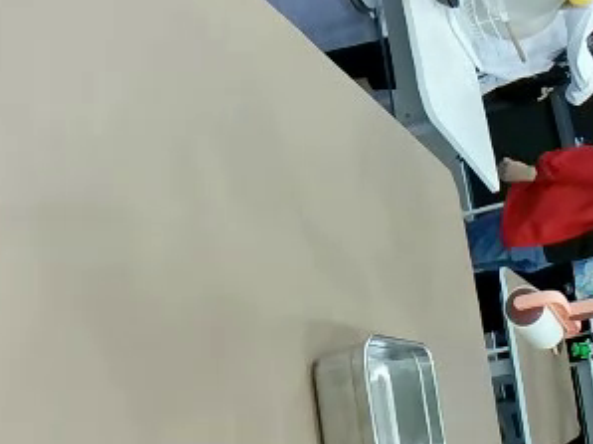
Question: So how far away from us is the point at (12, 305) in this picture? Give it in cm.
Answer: 34.3 cm

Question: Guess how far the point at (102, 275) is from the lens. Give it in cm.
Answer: 40.9 cm

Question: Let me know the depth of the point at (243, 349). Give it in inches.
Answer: 20.6 in

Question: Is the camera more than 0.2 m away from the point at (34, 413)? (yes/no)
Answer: yes

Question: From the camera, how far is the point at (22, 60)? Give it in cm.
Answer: 38.7 cm

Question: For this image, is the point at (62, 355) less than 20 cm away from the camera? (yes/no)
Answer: no

